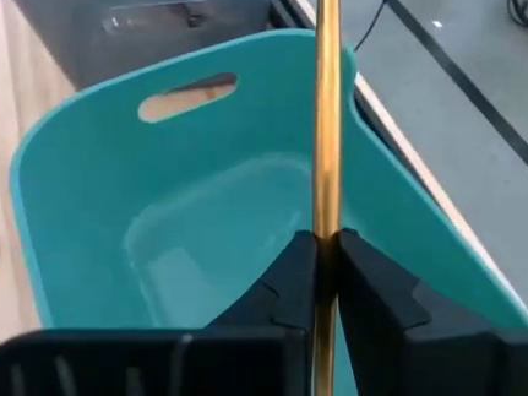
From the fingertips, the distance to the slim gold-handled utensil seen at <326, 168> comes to 22 mm.
